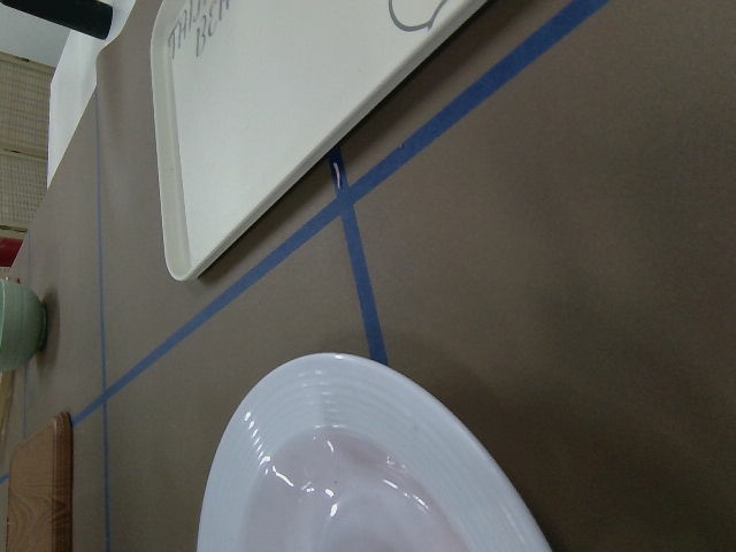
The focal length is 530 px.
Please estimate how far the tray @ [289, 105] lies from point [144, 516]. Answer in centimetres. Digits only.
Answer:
34.8
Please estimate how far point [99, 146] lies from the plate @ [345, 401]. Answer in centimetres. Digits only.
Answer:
56.2
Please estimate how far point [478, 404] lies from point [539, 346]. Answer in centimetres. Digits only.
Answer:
3.4
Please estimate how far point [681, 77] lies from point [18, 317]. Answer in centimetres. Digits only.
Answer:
80.4
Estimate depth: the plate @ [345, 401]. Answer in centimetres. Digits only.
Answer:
20.6
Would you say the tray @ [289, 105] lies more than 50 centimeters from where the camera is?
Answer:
no
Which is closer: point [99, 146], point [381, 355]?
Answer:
point [381, 355]
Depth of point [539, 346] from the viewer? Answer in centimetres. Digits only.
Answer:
18.1
